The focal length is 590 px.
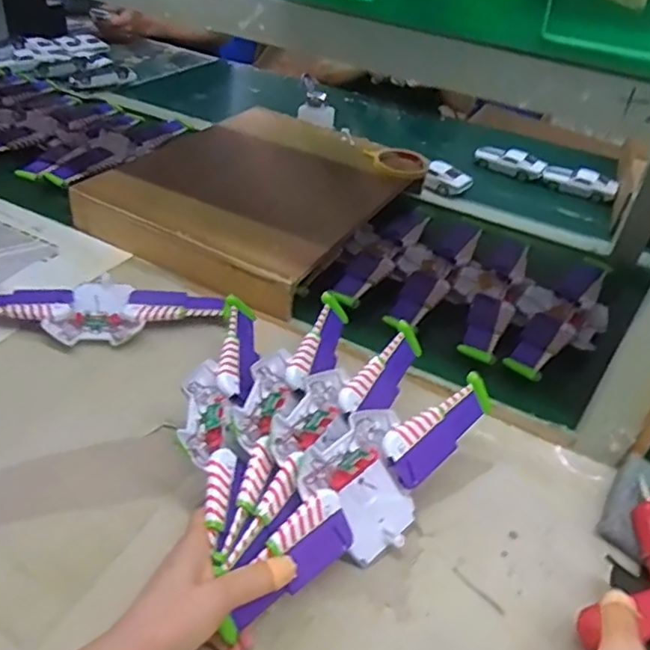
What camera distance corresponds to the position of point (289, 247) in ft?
2.321

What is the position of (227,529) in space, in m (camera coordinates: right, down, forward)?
(-0.073, 0.152, 0.446)

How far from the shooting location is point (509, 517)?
54.1cm

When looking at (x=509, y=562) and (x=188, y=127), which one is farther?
(x=188, y=127)

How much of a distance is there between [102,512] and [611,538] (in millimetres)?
434

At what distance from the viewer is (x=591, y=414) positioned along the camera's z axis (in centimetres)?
58.8

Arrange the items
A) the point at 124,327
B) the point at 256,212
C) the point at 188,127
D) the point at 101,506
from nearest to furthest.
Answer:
the point at 101,506 < the point at 124,327 < the point at 256,212 < the point at 188,127

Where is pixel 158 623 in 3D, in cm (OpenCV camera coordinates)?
(-10.2, 18.3, 37.0)

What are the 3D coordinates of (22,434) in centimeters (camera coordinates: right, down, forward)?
(-28.3, 10.1, 55.6)

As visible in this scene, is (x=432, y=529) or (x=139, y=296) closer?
(x=432, y=529)

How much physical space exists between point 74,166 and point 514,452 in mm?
759

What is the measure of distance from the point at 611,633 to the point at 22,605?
1.315 ft

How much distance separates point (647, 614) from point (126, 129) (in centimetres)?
100.5

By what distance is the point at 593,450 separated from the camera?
0.584 metres

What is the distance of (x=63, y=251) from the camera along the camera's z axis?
77.3 centimetres

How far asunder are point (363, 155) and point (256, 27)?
0.428 metres

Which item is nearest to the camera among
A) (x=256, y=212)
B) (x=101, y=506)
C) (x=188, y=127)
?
(x=101, y=506)

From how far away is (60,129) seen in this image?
101.6 cm

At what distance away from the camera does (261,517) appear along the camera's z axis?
0.451m

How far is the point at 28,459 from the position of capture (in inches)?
21.19

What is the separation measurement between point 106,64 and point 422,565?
1.284 meters

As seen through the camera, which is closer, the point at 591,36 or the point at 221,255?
the point at 591,36

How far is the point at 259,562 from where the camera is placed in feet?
1.386
